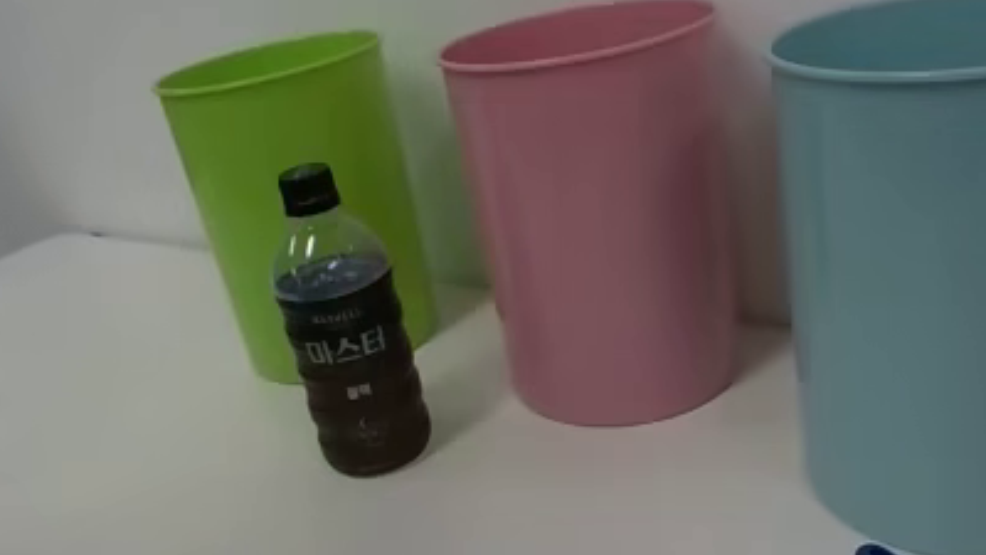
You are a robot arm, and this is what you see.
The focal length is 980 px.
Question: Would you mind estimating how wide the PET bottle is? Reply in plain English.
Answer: Probably around 6.5 cm.

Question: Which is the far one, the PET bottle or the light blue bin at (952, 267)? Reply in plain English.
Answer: That's the PET bottle.

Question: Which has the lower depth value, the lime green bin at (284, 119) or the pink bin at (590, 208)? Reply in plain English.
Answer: That's the pink bin.

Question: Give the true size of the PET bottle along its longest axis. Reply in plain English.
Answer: It measures roughly 18.7 cm.

